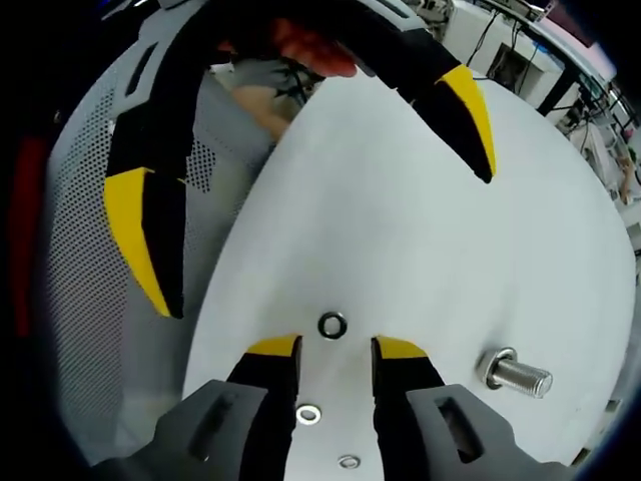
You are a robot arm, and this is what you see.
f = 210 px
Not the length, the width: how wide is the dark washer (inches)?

0.8

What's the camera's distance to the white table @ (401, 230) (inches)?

5.9

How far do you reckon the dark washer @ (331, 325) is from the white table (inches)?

3.3

